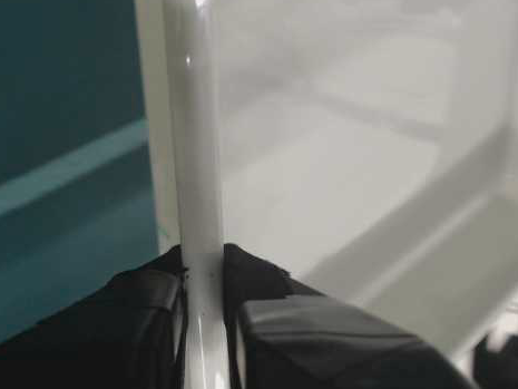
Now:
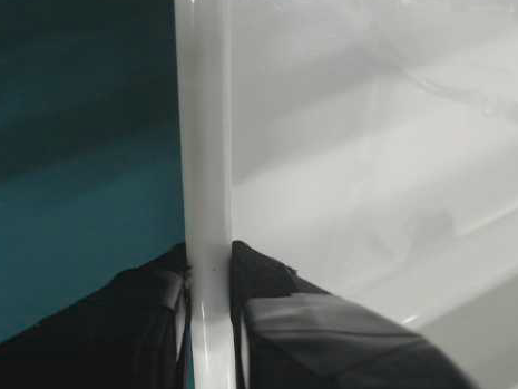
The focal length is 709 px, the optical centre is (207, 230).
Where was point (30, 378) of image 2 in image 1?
on the gripper
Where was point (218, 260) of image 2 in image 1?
moved
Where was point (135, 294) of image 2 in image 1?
on the gripper
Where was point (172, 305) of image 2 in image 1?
on the gripper
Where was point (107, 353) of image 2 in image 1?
on the gripper
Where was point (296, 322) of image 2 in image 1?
on the gripper
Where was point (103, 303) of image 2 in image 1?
on the gripper
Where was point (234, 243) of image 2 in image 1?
moved
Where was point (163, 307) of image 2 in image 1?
on the gripper
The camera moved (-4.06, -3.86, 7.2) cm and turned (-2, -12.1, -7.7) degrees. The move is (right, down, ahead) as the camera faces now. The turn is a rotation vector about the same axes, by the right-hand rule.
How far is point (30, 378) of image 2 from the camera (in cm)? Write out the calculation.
Same point in image 1: it moves with the camera, so can't triangulate
Depth ≈ 8.9 cm
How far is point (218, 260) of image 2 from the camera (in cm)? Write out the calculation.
Same point in image 1: it moved, so can't triangulate
Depth ≈ 15.0 cm
